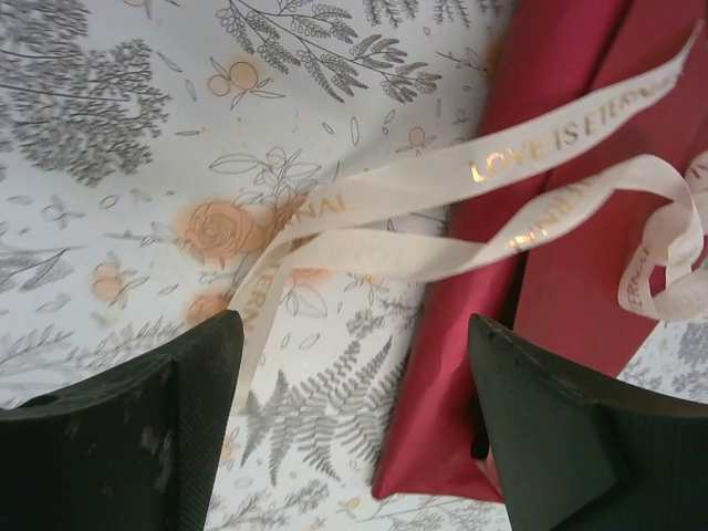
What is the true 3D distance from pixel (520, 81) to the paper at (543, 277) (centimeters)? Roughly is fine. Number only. 10
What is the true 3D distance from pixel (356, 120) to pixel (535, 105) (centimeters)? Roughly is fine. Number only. 8
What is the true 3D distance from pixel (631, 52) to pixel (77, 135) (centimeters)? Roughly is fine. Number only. 23
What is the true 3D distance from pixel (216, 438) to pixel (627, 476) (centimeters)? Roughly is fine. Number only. 10
